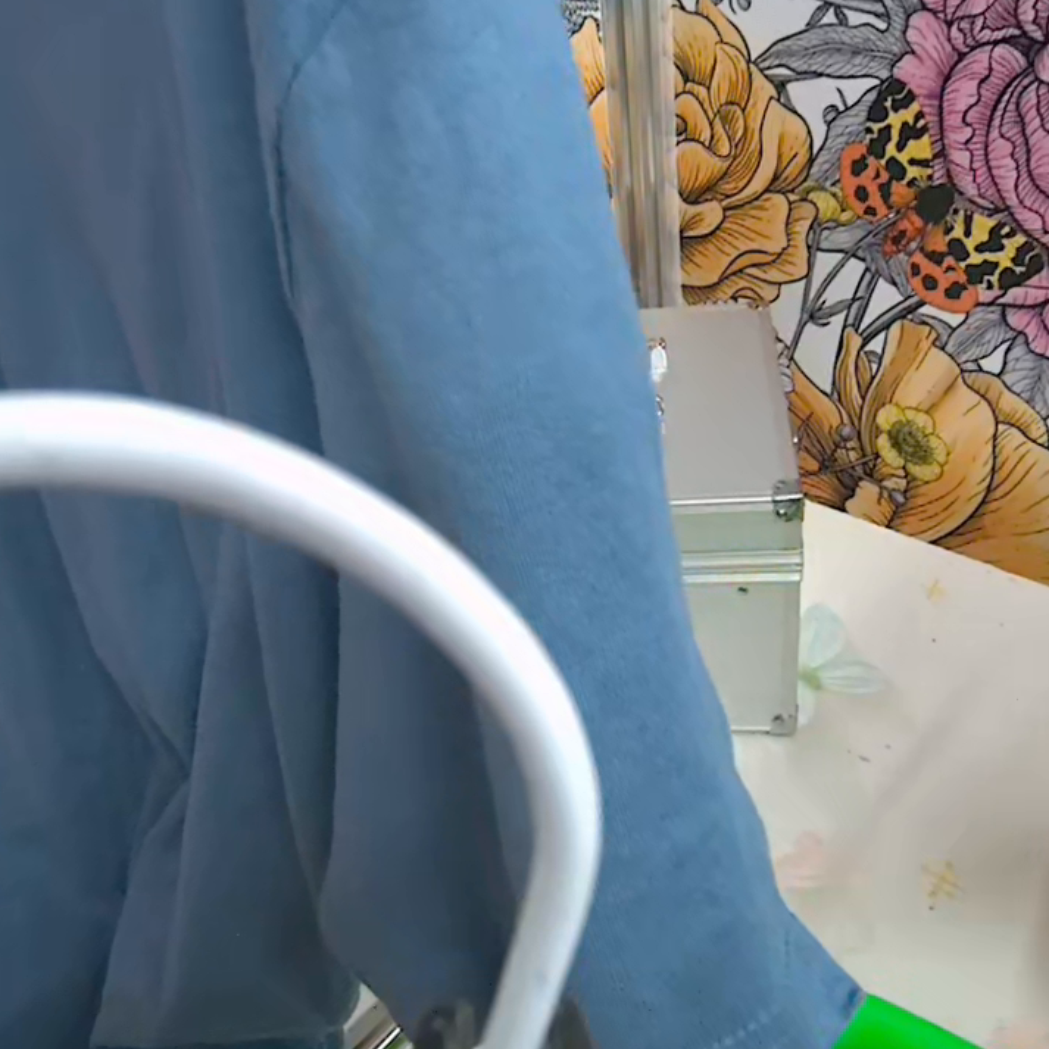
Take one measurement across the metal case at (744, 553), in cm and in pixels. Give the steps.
True span ~ 28.1 cm
Opposite edges: (704, 308), (774, 732)
Span in the image = sqrt((774 - 704)**2 + (732 - 308)**2) = 430 px
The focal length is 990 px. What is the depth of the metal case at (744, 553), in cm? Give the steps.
Depth = focal length * true span / span in the image = 990 * 28.1 / 430 = 64.7 cm
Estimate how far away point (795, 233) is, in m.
0.771
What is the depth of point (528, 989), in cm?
7.8
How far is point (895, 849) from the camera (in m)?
0.532
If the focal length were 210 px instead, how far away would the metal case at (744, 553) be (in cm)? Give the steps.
Depth = focal length * true span / span in the image = 210 * 28.1 / 430 = 13.7 cm
